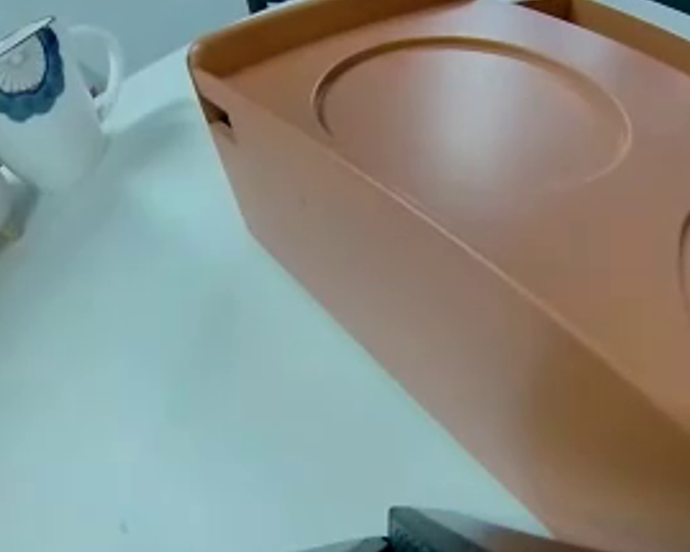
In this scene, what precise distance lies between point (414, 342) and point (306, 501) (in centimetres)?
5.9

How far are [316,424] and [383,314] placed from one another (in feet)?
0.140

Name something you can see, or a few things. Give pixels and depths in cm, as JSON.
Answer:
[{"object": "lid", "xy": [624, 276], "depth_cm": 5.9}]

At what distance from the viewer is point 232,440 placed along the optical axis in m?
0.120

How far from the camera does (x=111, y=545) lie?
10.1cm

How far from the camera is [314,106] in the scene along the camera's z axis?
0.376 feet

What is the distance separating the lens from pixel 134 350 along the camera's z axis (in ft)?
0.482

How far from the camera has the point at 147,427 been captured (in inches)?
4.98

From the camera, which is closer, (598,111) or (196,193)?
(598,111)

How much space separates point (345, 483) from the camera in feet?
0.353

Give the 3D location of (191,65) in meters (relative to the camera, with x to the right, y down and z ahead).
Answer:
(-0.048, -0.066, 0.113)

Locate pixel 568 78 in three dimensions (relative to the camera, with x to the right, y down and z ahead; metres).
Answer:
(0.075, -0.071, 0.118)

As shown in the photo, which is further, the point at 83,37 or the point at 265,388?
the point at 83,37

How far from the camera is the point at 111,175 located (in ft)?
0.748

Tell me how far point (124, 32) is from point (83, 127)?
2193mm

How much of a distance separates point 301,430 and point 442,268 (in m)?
0.071

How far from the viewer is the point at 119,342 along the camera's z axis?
0.150 metres

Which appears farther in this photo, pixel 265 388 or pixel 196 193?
pixel 196 193
